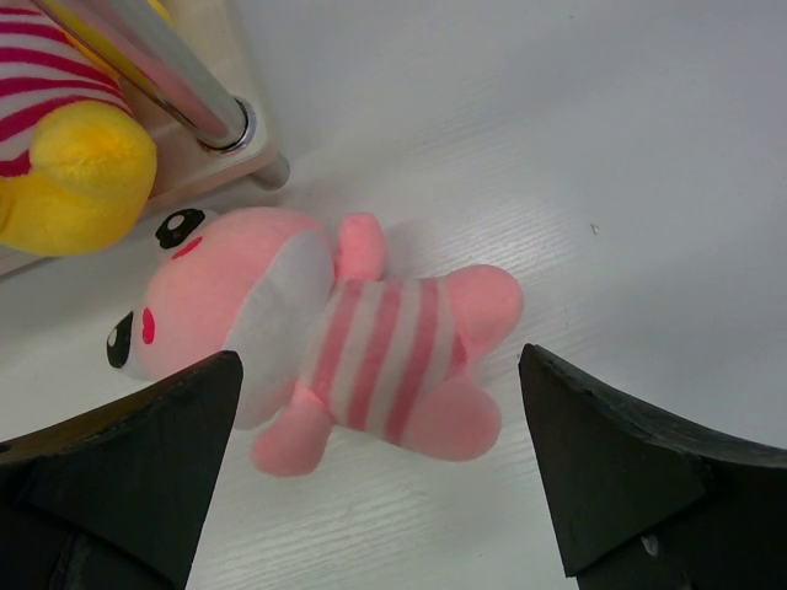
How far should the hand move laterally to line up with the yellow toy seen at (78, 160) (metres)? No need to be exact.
left: 0.10
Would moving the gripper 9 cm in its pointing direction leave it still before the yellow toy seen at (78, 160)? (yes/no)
No
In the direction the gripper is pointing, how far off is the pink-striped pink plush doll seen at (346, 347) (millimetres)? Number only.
40
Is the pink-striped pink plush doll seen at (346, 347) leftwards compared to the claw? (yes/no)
Yes
